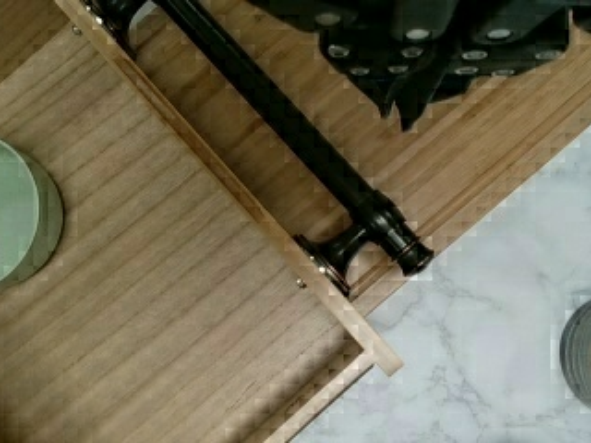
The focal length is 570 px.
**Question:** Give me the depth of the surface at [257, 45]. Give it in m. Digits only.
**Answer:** 0.452

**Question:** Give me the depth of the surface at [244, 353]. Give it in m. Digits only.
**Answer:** 0.419

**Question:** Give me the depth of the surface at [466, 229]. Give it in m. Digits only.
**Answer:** 0.429

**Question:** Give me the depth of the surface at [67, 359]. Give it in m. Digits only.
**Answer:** 0.426

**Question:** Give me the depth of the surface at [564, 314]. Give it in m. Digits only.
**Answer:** 0.433

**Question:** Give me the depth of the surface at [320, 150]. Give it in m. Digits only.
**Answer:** 0.369

